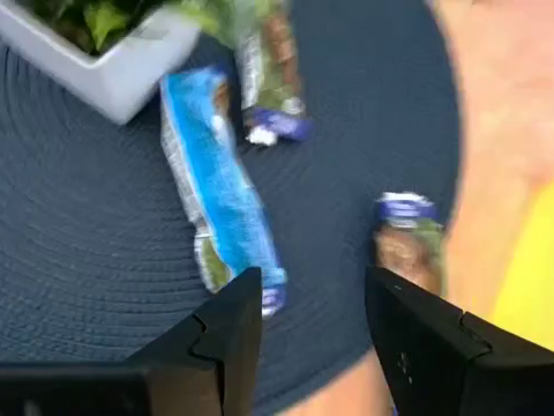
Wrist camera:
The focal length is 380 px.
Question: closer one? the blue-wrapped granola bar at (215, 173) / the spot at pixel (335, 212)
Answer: The blue-wrapped granola bar at (215, 173).

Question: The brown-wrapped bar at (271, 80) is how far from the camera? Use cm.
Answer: Approx. 20.0 cm.

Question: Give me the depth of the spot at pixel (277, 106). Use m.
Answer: Approx. 0.200 m.

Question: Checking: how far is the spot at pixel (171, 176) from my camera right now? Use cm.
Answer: Approx. 19.8 cm.

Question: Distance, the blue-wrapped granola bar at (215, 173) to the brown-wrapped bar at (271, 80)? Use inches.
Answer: Approx. 2.5 in.

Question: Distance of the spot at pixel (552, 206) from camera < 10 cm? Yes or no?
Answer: No.

